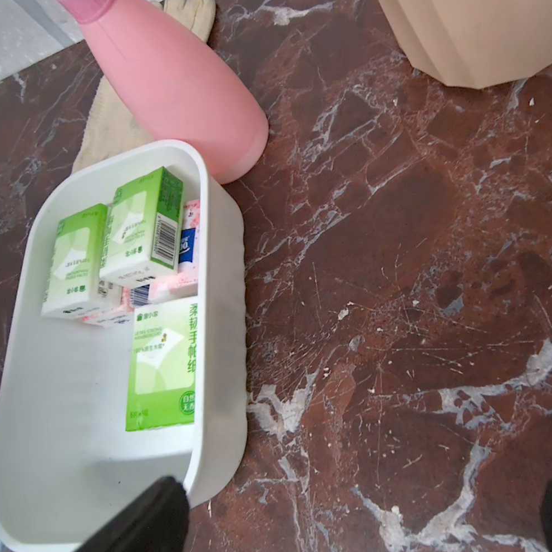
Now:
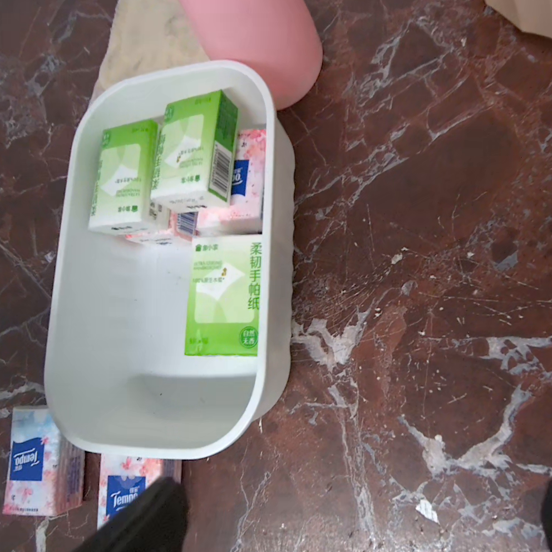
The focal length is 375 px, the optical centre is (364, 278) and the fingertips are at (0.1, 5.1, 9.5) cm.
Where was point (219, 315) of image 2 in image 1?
[159, 384]
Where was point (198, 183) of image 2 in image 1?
[141, 254]
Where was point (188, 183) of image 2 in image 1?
[132, 256]
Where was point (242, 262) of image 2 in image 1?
[182, 325]
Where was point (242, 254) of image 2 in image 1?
[182, 317]
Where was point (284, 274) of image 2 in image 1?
[232, 338]
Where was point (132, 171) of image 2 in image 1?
[81, 253]
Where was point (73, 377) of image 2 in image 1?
[20, 466]
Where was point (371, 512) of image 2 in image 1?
out of view
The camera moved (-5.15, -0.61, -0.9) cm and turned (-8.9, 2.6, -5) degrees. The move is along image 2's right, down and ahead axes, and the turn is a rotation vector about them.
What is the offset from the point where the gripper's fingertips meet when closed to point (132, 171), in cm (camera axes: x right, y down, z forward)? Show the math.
Match in image 1: (81, 253)
Lens distortion: small
With the camera's turn undone = (81, 253) rotated by (8.9, -2.6, 5) degrees = (51, 164)
Parallax in x = 51 - 132 = -81 px
Pixels from centre = 51 - 364 = -313 px
Depth = (focal length · move right - pixels from centre · move ahead) / parallax = (375 · (-5.15) - (-313) · (-0.9)) / (-81) = (-1931.25 - 281.7) / (-81) = -2212.95 / (-81) = 27.3 cm
Right of the camera ≈ -16.9 cm
Down from the camera ≈ -7.2 cm
From the fingertips = (right, down, depth) - fingertips = (-16.9, -7.2, 27.3) - (0.1, 5.1, 9.5) = (-17.0, -12.3, 17.8) cm
Between the fingers? no
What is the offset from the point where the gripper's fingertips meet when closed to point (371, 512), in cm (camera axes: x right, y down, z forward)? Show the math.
Match in image 1: out of view, so can't triangulate
Estimated depth ≈ 25.4 cm
Right of the camera ≈ 0.5 cm
Down from the camera ≈ 14.8 cm
From the fingertips = (right, down, depth) - fingertips = (0.5, 14.8, 25.4) - (0.1, 5.1, 9.5) = (0.4, 9.7, 15.9) cm
Between the fingers? no
